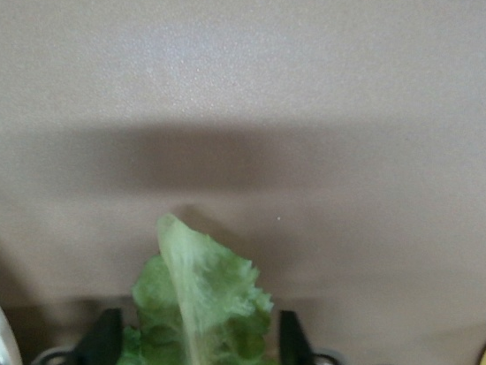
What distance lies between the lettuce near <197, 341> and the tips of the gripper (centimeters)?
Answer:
My estimate: 2.4 cm.
